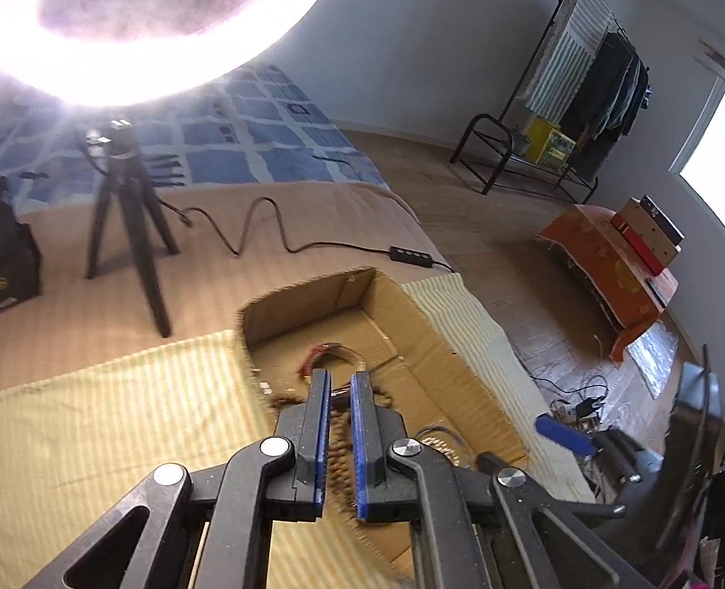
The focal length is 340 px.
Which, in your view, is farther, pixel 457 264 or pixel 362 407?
pixel 457 264

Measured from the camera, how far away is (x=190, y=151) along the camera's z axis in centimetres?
52.7

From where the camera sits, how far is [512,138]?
1.494m

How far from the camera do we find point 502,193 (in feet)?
6.032

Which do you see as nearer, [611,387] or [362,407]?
[362,407]

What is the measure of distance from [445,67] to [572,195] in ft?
6.133

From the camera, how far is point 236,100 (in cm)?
76.0

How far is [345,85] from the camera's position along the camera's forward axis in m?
1.454

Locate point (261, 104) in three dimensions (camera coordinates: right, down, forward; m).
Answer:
(-0.264, -0.516, 0.787)

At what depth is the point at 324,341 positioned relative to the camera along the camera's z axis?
1.114 feet

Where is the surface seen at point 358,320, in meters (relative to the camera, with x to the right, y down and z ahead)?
(-0.004, 0.029, 0.372)

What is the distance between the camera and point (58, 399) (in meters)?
0.195

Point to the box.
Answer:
(448, 344)

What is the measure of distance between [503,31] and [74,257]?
2.220 metres

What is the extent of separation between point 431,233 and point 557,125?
1401 mm

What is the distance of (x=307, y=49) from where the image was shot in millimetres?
1227

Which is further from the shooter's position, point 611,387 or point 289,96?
point 611,387

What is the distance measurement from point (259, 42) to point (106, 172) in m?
0.158
